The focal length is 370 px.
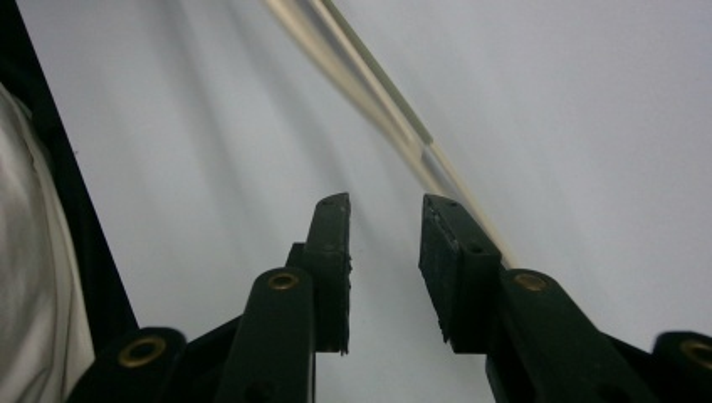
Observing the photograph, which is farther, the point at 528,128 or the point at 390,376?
the point at 528,128

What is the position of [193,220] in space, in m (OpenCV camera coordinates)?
(-0.098, 0.012, 0.222)

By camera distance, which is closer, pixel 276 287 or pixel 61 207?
pixel 276 287

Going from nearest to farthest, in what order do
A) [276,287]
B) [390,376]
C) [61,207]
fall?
[276,287] → [390,376] → [61,207]

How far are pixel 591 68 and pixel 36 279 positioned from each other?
1.249ft

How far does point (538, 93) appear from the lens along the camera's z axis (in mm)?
242

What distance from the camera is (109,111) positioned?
0.226 meters

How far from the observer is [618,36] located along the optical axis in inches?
9.85

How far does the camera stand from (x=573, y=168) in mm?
238

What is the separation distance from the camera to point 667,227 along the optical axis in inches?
9.31

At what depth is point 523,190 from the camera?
234 mm

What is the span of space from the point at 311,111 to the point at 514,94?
13.5 cm

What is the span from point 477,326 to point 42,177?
11.13 inches

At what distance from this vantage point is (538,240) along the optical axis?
231 millimetres

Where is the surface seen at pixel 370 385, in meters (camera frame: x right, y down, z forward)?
(0.009, 0.110, 0.217)

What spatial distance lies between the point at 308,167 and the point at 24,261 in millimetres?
176

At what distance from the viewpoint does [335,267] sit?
0.252 ft
